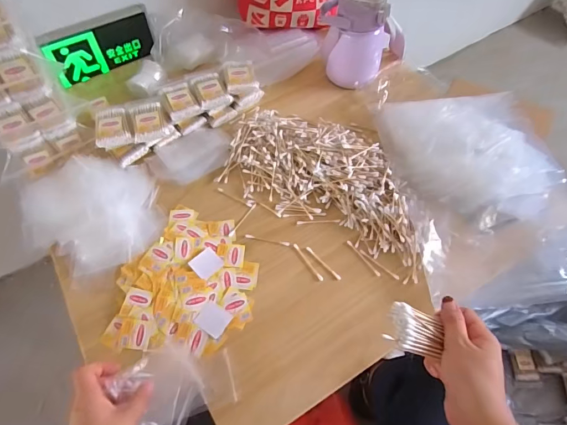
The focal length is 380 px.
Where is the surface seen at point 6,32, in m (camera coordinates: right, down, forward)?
(-0.381, -0.248, 0.513)

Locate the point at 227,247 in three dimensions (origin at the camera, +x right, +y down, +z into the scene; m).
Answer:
(-0.088, 0.054, 0.607)

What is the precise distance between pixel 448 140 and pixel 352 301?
0.322m

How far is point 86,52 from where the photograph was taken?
77.0cm

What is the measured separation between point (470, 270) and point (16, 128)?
2.399 ft

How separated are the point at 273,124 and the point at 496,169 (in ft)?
1.227

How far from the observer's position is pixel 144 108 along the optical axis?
0.662 m

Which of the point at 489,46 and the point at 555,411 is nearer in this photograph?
the point at 555,411

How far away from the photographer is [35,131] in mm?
626

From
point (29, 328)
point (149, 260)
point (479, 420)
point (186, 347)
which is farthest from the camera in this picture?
point (29, 328)

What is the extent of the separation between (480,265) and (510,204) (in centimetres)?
12.1

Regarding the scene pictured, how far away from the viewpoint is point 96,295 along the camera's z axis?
0.574 meters

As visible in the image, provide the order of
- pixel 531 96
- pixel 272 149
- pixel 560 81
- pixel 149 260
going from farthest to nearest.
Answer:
pixel 560 81, pixel 531 96, pixel 272 149, pixel 149 260

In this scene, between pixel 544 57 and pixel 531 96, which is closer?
pixel 531 96

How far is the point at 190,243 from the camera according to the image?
0.606 meters

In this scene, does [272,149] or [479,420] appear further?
[272,149]

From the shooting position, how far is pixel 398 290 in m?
0.568

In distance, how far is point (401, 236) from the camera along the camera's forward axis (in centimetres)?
59.0

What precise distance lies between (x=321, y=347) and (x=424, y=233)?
229 millimetres

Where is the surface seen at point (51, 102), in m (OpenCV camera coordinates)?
(-0.375, -0.179, 0.609)

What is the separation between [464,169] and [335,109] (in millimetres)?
278

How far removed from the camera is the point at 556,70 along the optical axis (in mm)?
1642

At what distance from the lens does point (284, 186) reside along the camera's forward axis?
2.142 ft
